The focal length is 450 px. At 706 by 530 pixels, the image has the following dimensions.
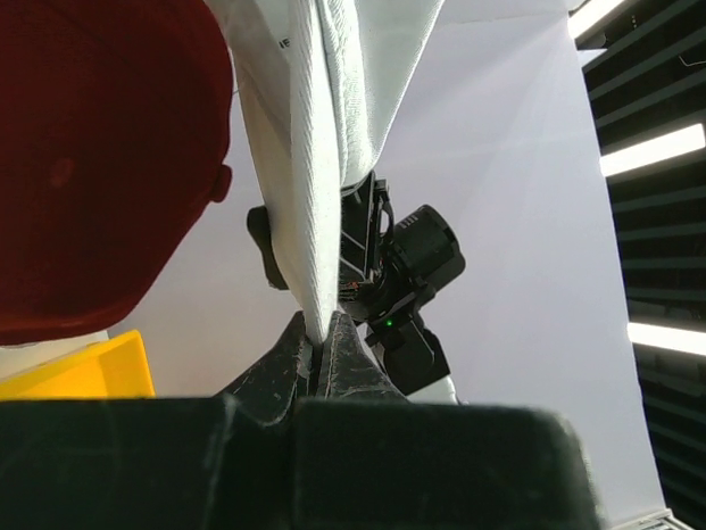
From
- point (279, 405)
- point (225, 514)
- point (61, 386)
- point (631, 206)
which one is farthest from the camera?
point (631, 206)

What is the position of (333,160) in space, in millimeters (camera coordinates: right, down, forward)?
(-6, -31, 135)

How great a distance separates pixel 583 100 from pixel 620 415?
2.057 ft

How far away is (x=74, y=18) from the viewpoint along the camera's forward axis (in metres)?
0.107

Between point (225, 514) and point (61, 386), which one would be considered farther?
point (61, 386)

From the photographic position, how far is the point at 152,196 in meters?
0.149

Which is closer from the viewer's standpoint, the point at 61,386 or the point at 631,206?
the point at 61,386

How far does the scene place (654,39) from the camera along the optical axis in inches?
78.80

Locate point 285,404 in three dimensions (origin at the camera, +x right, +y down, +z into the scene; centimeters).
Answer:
(-1.1, 2.3, 7.4)

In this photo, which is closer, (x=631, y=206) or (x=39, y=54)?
(x=39, y=54)

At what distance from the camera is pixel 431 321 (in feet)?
2.680

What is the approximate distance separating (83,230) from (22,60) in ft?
0.160

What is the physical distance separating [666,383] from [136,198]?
2.854 m

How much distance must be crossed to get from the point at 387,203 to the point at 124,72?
10.32 inches

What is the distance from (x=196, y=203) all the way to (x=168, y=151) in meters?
0.025

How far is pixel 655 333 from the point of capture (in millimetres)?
2260

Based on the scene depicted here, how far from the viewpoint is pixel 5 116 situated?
10.5cm

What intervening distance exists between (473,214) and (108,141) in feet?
2.520

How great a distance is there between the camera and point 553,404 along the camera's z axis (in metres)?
0.863

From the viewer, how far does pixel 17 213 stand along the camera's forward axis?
117 mm

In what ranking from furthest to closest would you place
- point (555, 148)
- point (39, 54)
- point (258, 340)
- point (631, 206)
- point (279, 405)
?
point (631, 206) > point (555, 148) > point (258, 340) > point (39, 54) > point (279, 405)

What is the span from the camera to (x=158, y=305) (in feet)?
2.461

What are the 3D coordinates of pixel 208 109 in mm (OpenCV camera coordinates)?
(-50, -54, 154)
